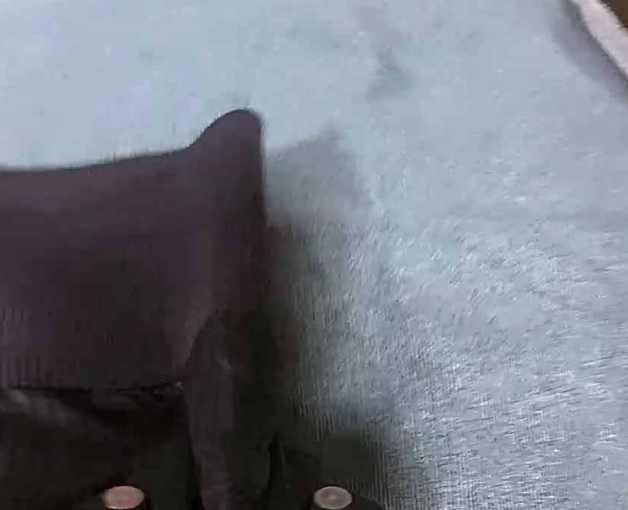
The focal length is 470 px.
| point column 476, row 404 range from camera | 12 cm |
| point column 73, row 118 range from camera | 18 cm |
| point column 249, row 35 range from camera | 21 cm |
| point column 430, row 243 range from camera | 15 cm |
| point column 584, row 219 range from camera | 15 cm |
